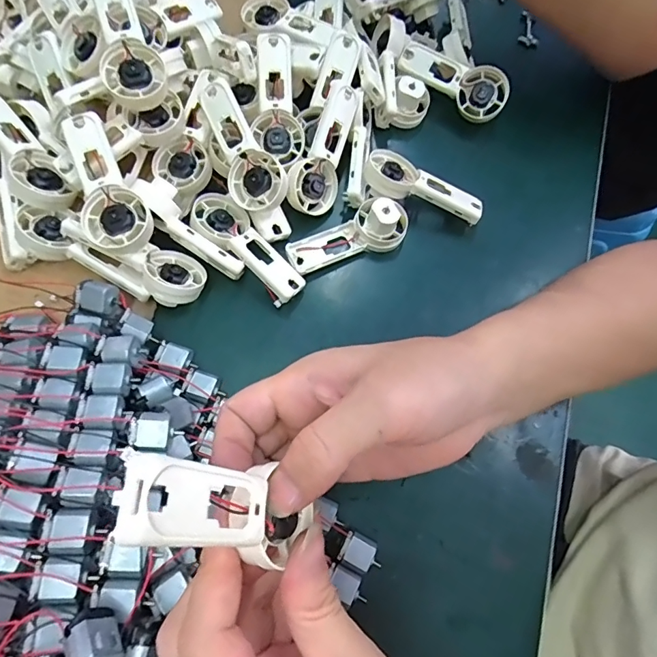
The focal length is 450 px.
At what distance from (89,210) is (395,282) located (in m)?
0.219

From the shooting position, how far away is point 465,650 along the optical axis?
0.264 meters

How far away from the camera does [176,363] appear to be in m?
0.294

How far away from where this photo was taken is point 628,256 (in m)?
0.285

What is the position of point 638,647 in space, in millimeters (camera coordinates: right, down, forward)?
(209, 215, 306)

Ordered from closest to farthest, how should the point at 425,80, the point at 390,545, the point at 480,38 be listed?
1. the point at 390,545
2. the point at 425,80
3. the point at 480,38

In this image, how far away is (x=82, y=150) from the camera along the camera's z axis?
0.938ft

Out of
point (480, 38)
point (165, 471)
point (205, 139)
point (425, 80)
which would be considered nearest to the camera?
point (165, 471)

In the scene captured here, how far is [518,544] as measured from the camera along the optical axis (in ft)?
0.938

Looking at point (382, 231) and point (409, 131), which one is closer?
point (382, 231)

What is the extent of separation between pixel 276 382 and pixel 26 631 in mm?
147

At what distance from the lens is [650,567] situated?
32.4cm

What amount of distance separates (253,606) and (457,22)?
0.447 m

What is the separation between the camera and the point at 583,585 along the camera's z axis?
1.149 feet

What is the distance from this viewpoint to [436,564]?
0.276m

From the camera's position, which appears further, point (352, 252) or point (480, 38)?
point (480, 38)

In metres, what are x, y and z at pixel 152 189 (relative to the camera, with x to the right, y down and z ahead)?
(-0.116, -0.092, 0.300)

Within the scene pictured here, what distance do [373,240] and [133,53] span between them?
0.661ft

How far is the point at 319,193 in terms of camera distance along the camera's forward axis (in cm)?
33.4

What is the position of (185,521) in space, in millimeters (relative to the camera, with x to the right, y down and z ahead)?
(-42, 56, 133)

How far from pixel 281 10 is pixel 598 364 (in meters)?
0.359

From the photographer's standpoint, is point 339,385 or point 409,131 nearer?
point 339,385

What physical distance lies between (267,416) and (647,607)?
0.310m
